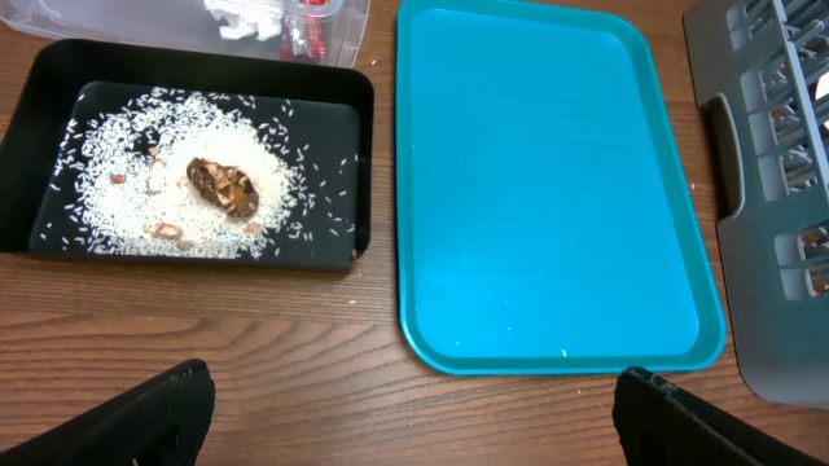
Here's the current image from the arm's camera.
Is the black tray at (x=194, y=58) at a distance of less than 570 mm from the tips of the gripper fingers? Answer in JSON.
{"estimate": true}

